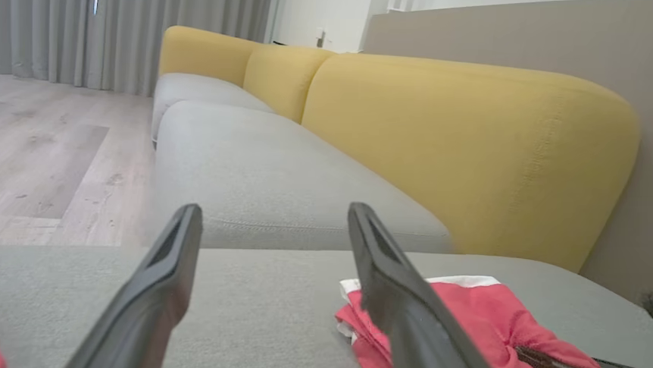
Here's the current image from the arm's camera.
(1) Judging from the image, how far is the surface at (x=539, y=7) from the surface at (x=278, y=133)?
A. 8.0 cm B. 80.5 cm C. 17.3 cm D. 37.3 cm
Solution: B
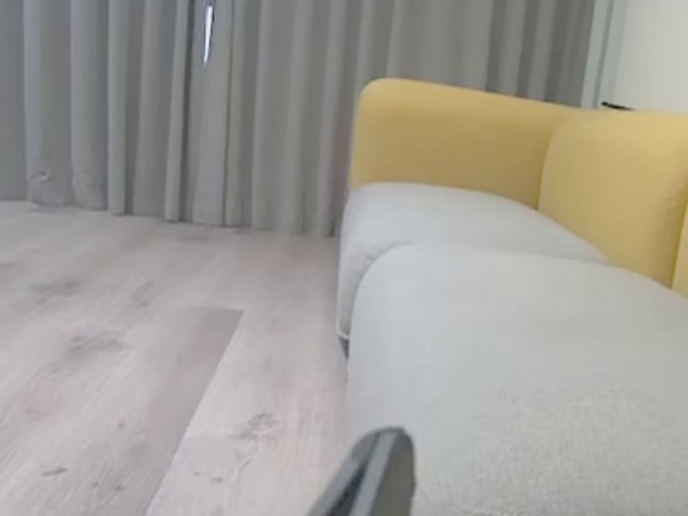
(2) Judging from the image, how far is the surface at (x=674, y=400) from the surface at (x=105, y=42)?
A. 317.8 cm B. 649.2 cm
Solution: A
